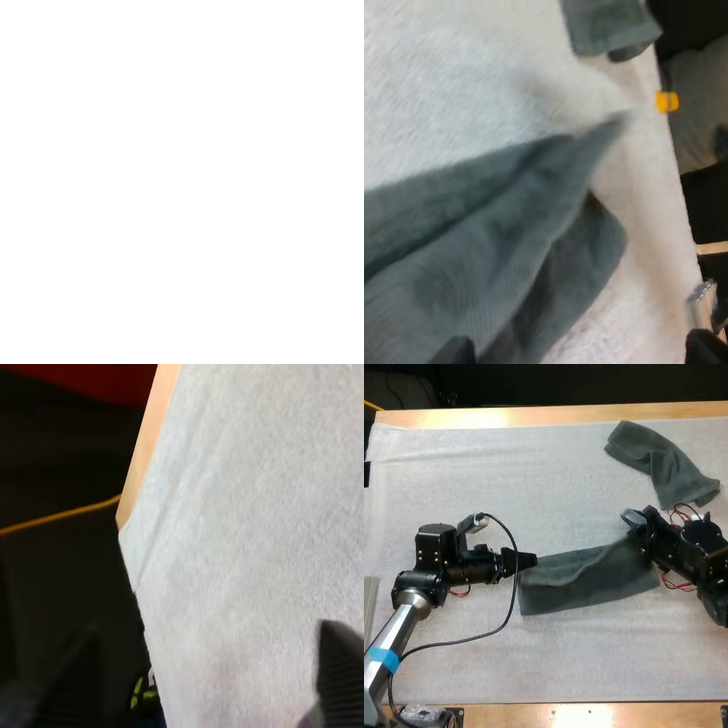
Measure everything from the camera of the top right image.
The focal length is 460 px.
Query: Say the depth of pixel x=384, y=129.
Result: That's 21.2 cm.
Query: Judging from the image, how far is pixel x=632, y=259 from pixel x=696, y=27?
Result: Approximately 100.0 cm.
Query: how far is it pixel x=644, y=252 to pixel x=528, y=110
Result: Close to 18.7 cm.
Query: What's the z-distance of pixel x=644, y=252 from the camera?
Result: Somewhere near 42.1 cm.
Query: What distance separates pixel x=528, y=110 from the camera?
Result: The camera is 31.4 cm from pixel x=528, y=110.
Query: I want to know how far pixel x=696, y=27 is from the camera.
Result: The depth is 121.8 cm.
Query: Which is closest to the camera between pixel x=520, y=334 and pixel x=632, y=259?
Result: I'd say pixel x=520, y=334.
